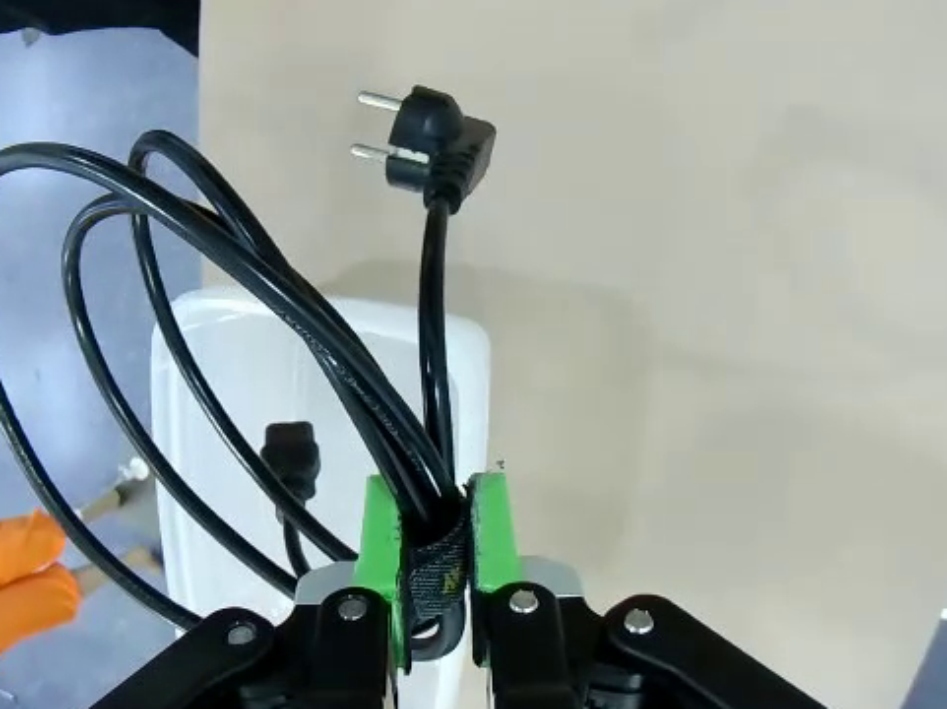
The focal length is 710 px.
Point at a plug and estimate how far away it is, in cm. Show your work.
Location: (436, 156)
Edges: (392, 183), (445, 93)
Span in the image = sqrt((445 - 392)^2 + (183 - 93)^2) = 104 px
Real span: about 3.3 cm
Distance = focal length * real span / span in the image = 710 * 3.3 / 104 = 22.5 cm
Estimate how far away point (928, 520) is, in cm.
40.7
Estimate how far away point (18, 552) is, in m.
1.441
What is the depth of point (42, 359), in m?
1.845
